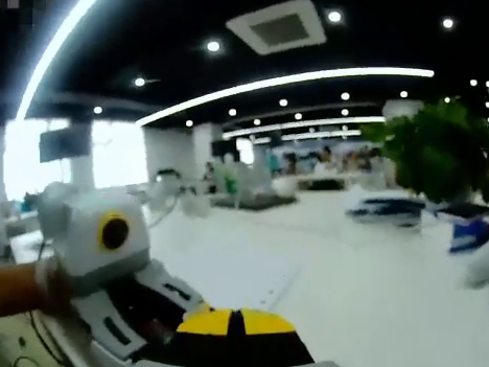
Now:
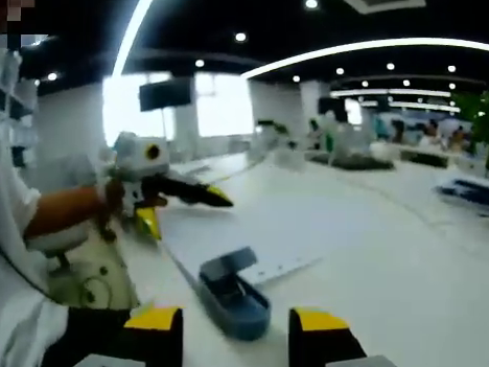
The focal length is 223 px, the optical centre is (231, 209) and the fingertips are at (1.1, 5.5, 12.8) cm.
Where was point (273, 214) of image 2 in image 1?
[204, 267]
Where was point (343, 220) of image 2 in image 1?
[275, 260]
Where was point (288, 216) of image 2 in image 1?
[222, 267]
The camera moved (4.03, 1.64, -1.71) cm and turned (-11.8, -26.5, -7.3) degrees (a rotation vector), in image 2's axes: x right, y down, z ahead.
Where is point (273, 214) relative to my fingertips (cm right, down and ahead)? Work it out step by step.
Match in image 1: (204, 267)
Lens distortion: small
Without the rotation = (204, 267) rotated by (11.8, 26.5, 7.3) degrees = (305, 224)
Disparity in x = 305 - 273 = 32 px
Pixels from centre = 305 - 231 = 74 px
Depth = (focal length * move right - pixels from centre * move ahead) / disparity = (223 * 4.03 - 74 * (-1.71)) / 32 = (898.69 - (-126.54)) / 32 = 1025.23 / 32 = 32.0 cm
Right of the camera = (x - centre x) * depth / focal length = (273 - 231) * 32.0 / 223 = 6.0 cm
Down from the camera = (y - centre y) * depth / focal length = (214 - 209) * 32.0 / 223 = 0.7 cm
From the fingertips = (right, down, depth) - fingertips = (6.0, 0.7, 32.0) - (1.1, 5.5, 12.8) = (4.9, -4.8, 19.2) cm
If I closed now, would that point be between the fingertips? no
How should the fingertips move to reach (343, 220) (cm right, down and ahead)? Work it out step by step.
Match in image 1: (275, 260)
Lens distortion: too large to triangulate
Estimated depth: about 28.2 cm
Right of the camera: about 15.5 cm
Down from the camera: about 1.5 cm
From the fingertips = (right, down, depth) - fingertips = (15.5, 1.5, 28.2) - (1.1, 5.5, 12.8) = (14.4, -4.0, 15.4) cm
If I closed now, would that point be between the fingertips? no
